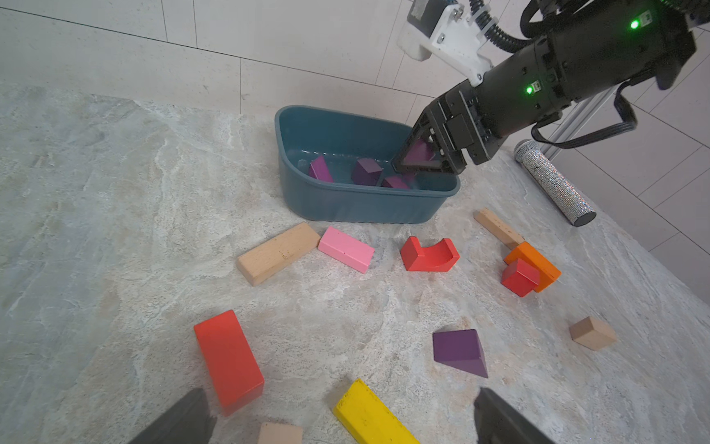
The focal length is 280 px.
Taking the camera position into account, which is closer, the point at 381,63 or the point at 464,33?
the point at 464,33

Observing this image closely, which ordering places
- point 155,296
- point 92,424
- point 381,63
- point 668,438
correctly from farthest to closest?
point 381,63 > point 668,438 > point 155,296 > point 92,424

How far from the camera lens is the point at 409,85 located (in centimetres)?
55.5

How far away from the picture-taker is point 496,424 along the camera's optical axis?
0.08 metres

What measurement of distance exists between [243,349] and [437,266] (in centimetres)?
22.9

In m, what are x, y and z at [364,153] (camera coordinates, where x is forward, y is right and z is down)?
(0.471, 0.015, -0.108)

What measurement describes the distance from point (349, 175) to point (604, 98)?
686 mm

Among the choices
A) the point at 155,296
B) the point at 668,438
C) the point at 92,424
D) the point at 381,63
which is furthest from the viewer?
the point at 381,63

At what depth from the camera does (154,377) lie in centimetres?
19.1

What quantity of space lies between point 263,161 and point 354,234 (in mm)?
166

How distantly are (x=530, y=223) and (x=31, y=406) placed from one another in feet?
2.08

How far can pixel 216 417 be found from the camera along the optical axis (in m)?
0.19

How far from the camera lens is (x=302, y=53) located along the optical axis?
463 mm

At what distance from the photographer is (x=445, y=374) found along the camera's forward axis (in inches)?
10.45

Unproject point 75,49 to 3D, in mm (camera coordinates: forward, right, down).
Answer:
(354, -364, -210)

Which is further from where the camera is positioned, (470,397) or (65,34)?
(65,34)

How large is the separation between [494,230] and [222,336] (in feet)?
1.34

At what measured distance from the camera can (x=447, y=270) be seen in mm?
349

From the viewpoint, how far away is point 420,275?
0.34m

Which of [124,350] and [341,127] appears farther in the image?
[341,127]

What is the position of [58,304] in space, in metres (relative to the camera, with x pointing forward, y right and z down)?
(0.202, -0.228, 0.059)

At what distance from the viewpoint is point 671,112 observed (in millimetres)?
619

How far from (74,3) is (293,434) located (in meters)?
0.50
